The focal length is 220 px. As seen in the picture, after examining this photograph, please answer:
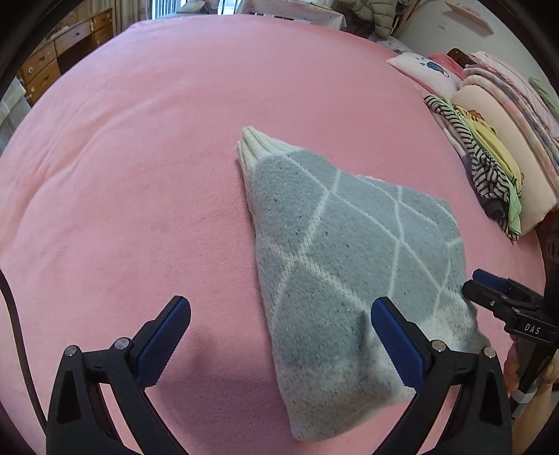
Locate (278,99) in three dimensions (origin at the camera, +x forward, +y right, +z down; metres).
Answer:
(0.306, 0.000, -0.231)

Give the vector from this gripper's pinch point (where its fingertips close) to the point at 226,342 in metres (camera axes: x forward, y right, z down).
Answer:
(0.029, -0.043, 0.052)

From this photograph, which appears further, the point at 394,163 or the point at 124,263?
the point at 394,163

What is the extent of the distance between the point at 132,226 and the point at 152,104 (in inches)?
8.48

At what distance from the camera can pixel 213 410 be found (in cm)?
13.2

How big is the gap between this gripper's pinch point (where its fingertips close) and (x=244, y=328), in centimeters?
6.2

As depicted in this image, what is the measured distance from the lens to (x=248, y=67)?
0.343 meters

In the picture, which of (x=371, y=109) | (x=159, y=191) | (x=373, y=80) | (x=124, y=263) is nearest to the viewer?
(x=124, y=263)

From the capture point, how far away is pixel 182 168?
0.717 ft

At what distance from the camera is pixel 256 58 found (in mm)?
371

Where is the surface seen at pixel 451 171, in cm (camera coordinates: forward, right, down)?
(37.6, 42.0, -16.0)

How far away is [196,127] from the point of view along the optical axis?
246mm

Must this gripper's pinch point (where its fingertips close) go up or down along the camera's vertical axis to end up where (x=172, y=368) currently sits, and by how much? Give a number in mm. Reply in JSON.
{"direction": "down", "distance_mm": 75}

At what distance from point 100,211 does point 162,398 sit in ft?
0.659

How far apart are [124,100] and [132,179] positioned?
201mm

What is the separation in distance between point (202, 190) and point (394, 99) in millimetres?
576

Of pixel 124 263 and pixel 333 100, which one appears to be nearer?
pixel 124 263

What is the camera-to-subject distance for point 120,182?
19.5 cm

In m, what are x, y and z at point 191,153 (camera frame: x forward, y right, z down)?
(0.229, -0.104, -0.101)

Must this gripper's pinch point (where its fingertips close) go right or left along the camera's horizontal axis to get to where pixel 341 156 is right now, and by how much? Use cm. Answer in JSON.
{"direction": "right", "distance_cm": 9.0}

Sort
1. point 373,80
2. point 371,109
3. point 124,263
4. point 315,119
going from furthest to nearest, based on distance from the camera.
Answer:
1. point 373,80
2. point 371,109
3. point 315,119
4. point 124,263

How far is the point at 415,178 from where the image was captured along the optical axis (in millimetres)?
310

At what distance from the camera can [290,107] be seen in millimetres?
303

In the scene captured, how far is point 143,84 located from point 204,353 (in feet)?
1.454

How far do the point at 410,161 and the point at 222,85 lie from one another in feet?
1.202

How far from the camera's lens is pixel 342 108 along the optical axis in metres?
0.339

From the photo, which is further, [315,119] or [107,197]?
[315,119]
